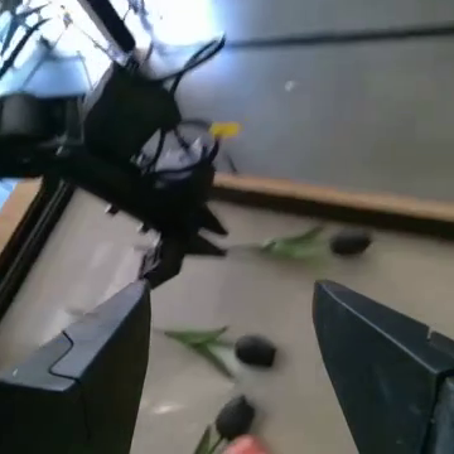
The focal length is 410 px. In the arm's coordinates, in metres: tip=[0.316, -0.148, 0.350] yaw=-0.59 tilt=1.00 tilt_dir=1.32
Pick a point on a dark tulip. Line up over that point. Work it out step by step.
Dark tulip: at (254, 348)
Spot straight below the gripper: (388, 431)
Offset right in the image ≈ -0.115 m
Offset up in the image ≈ 0.084 m
Image right, in the arm's axes = (cos(yaw), sin(yaw)) = (cos(-0.59), sin(-0.59)) = (0.831, -0.556)
Image up, in the arm's axes = (-sin(yaw), cos(yaw)) = (0.556, 0.831)
Move = offset right × image right + offset up × image up = -0.115 × (0.831, -0.556) + 0.084 × (0.556, 0.831) = (-0.049, 0.134) m
Goal = tip + move = (0.316, -0.148) + (-0.049, 0.134) = (0.267, -0.014) m
Length of the move = √((-0.049)² + 0.134²) = 0.143 m
Lined up already (within 0.02 m)? 0.143 ≥ 0.02, so no
